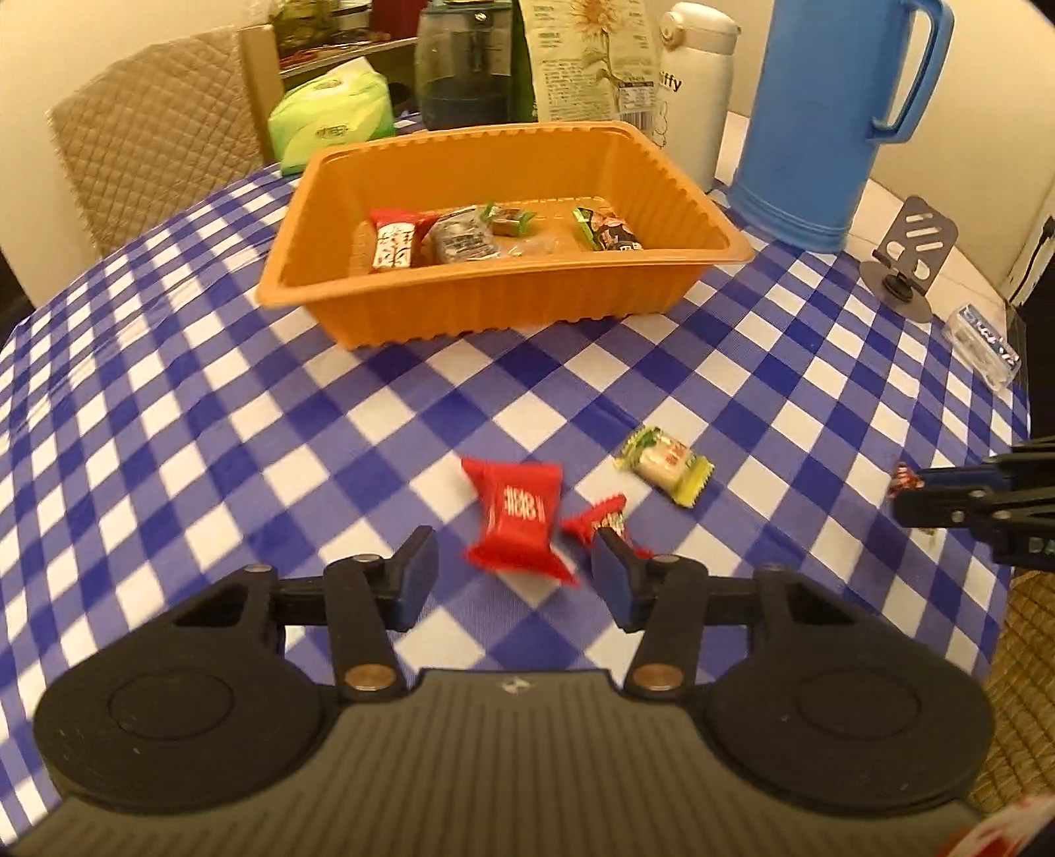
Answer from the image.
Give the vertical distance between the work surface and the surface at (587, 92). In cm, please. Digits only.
7.2
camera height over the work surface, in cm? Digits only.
20.3
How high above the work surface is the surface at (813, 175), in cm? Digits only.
7.0
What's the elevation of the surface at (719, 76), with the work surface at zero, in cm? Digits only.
12.5
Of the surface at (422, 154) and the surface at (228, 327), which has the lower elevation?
surface at (228, 327)
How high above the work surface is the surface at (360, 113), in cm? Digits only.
5.5
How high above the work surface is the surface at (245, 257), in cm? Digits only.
0.0
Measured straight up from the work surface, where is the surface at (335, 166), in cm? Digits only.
5.1
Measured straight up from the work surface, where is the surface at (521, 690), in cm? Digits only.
13.5
